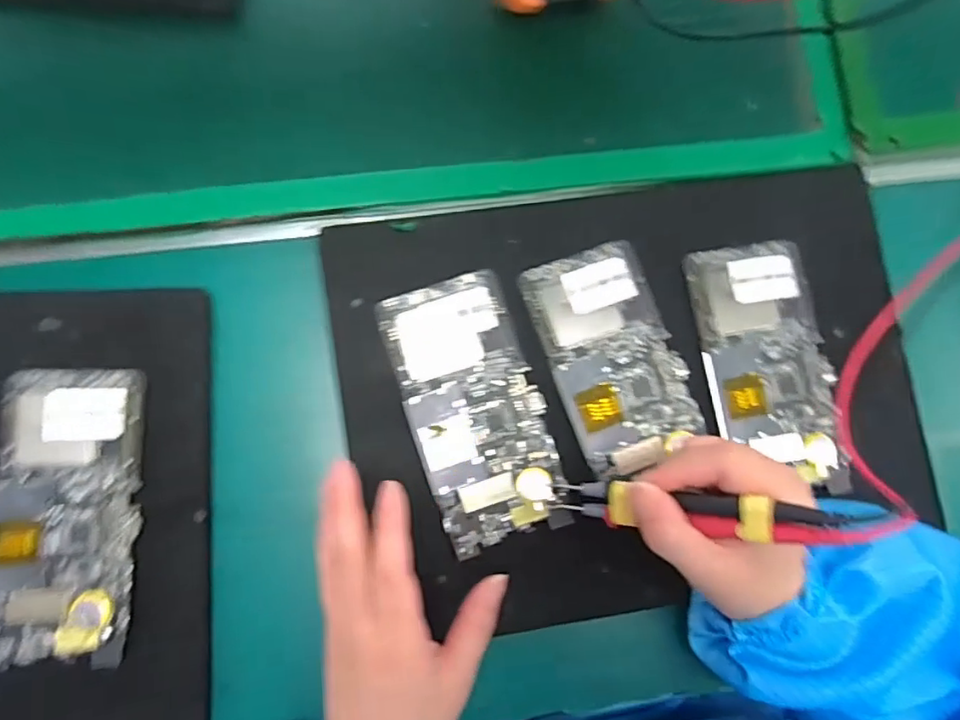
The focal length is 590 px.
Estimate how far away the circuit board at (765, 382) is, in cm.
35.5
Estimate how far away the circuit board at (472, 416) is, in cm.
34.4
